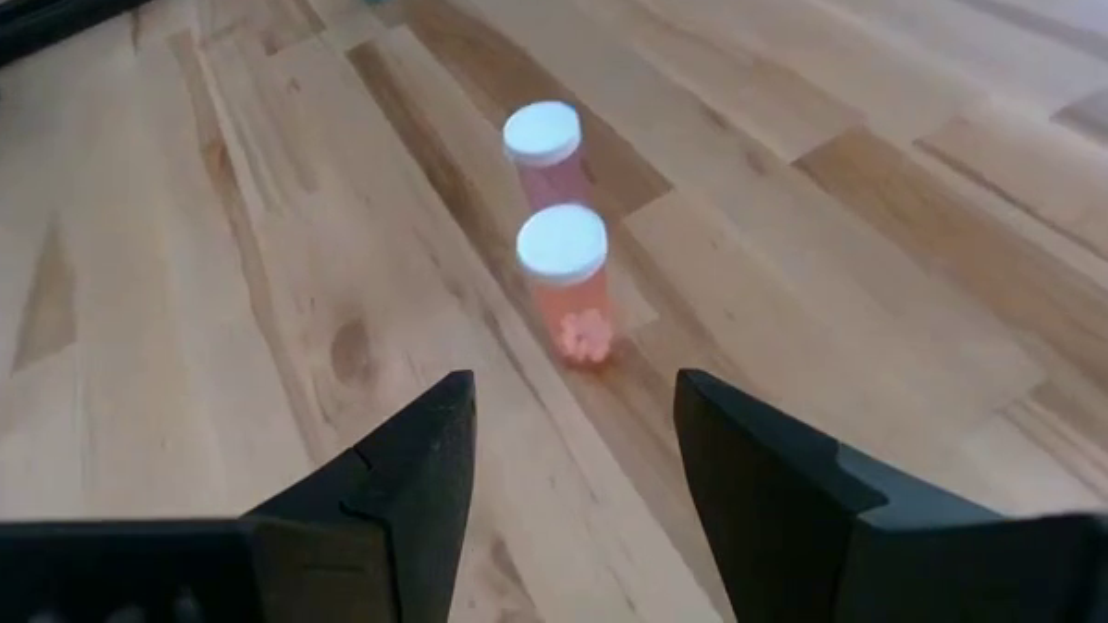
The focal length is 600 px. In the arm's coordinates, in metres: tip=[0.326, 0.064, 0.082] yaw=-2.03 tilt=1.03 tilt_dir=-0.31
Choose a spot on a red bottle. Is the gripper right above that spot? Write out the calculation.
Red bottle: at (566, 281)
Spot straight below the gripper: (638, 533)
Gap right in the picture: about -0.009 m
Gap up in the picture: about 0.055 m
Picture right, in the arm's axes = (cos(yaw), sin(yaw)) = (cos(-2.03), sin(-2.03)) = (-0.443, -0.896)
Picture up, in the arm's axes = (-sin(yaw), cos(yaw)) = (0.896, -0.443)
Move = gap right * picture right + gap up * picture up = -0.009 * (-0.443, -0.896) + 0.055 * (0.896, -0.443) = (0.053, -0.016) m
Goal = tip + move = (0.326, 0.064) + (0.053, -0.016) = (0.379, 0.048) m
Distance to move = sqrt(0.053^2 + (-0.016)^2) = 0.055 m
Lined up (within 0.02 m)? 0.055 >= 0.02, so no
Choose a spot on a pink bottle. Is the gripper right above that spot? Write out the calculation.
Pink bottle: at (544, 158)
Spot straight below the gripper: (638, 533)
Gap right in the picture: about -0.015 m
Gap up in the picture: about 0.107 m
Picture right, in the arm's axes = (cos(yaw), sin(yaw)) = (cos(-2.03), sin(-2.03)) = (-0.443, -0.896)
Picture up, in the arm's axes = (-sin(yaw), cos(yaw)) = (0.896, -0.443)
Move = gap right * picture right + gap up * picture up = -0.015 * (-0.443, -0.896) + 0.107 * (0.896, -0.443) = (0.103, -0.034) m
Goal = tip + move = (0.326, 0.064) + (0.103, -0.034) = (0.429, 0.030) m
Distance to move = sqrt(0.103^2 + (-0.034)^2) = 0.108 m
Lined up (within 0.02 m)? 0.108 >= 0.02, so no
